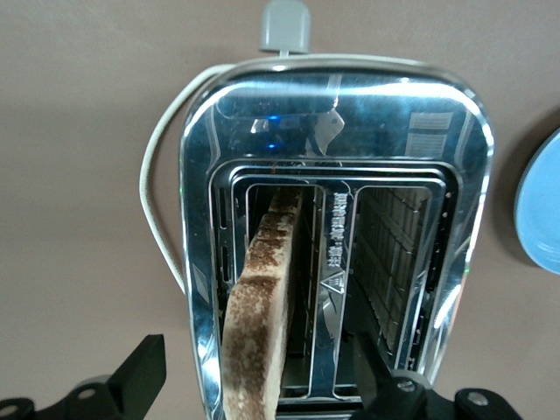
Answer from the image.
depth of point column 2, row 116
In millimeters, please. ~310 mm.
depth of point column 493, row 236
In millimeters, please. ~379 mm.
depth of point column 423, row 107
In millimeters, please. ~146 mm.
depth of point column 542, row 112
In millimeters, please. ~331 mm.
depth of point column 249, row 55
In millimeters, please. ~301 mm.
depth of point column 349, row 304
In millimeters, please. ~231 mm.
